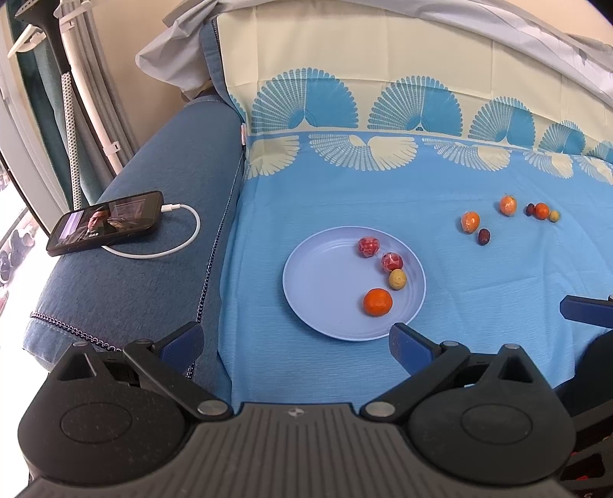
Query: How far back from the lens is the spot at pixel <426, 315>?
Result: I'd estimate 13.9 inches.
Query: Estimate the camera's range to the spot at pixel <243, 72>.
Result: Somewhere near 22.7 inches.
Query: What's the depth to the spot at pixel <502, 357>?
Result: Estimated at 3.0 inches.
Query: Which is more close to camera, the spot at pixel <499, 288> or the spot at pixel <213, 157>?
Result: The closer one is the spot at pixel <499, 288>.
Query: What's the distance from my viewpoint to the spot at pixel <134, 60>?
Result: The camera is 26.3 inches from the spot at pixel <134, 60>.
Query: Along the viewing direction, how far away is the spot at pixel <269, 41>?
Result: About 21.0 inches from the camera.
